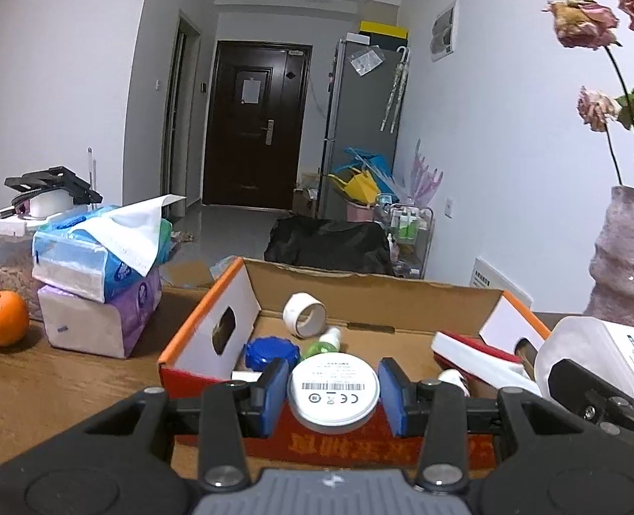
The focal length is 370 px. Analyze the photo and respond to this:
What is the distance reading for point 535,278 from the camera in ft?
3.429

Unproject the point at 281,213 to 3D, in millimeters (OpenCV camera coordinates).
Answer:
(-433, -530, 4504)

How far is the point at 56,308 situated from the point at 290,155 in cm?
445.5

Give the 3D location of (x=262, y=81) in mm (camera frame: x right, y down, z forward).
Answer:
(-686, -2174, 4242)

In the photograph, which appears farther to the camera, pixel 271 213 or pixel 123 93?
pixel 271 213

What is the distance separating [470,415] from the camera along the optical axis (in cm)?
9.2

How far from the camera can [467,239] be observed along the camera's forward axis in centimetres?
156.6

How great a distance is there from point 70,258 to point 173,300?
0.182m

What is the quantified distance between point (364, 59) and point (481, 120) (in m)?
1.546

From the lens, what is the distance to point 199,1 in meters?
3.173

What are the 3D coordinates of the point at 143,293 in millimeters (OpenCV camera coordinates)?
(-193, 38, 382)

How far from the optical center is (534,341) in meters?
0.337

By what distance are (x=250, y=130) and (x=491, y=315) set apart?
174.72 inches

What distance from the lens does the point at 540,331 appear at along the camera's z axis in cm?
33.3

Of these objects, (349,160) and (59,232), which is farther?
(349,160)

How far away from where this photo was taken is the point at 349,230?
150.7 centimetres

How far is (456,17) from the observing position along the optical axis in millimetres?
1685

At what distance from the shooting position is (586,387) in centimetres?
11.5

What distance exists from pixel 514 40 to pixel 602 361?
5.002ft

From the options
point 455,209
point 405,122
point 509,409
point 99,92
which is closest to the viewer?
point 509,409

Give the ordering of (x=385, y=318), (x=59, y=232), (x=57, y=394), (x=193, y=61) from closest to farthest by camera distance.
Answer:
(x=57, y=394)
(x=59, y=232)
(x=385, y=318)
(x=193, y=61)

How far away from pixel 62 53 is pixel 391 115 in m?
2.647

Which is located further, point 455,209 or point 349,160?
point 349,160
